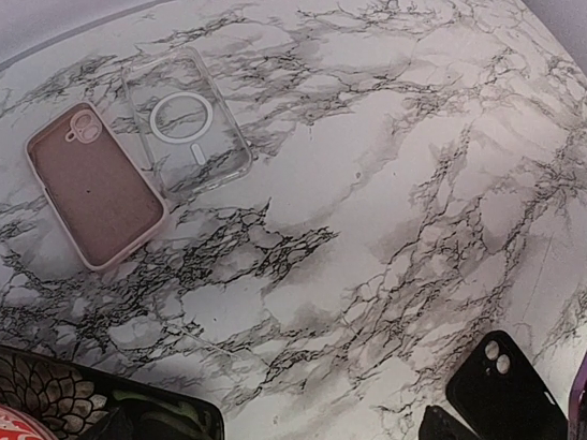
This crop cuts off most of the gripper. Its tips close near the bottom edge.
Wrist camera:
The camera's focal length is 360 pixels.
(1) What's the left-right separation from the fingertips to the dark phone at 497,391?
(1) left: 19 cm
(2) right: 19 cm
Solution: 2
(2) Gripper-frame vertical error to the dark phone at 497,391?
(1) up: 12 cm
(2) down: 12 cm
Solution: 2
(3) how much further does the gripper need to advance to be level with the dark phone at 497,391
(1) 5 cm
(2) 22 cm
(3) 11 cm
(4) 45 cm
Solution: 3
